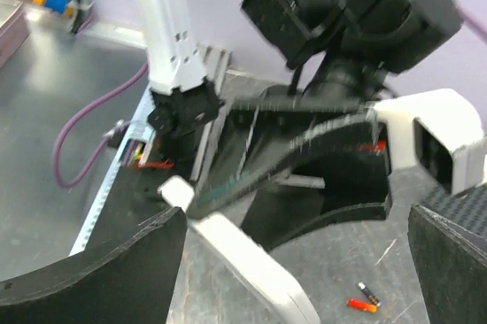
required lateral move for the white remote near (263, 275): Left
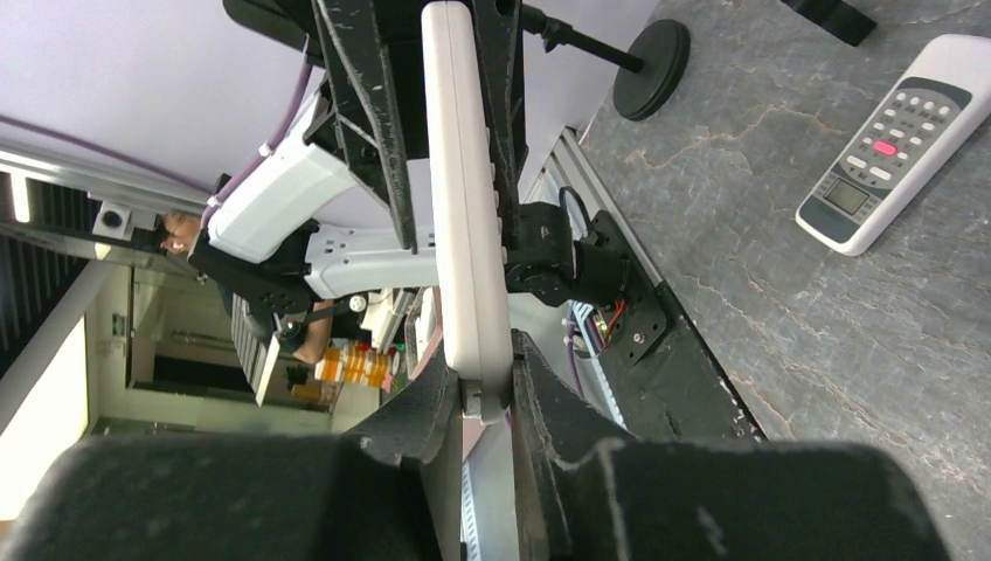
required lateral move for the white remote control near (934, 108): Right
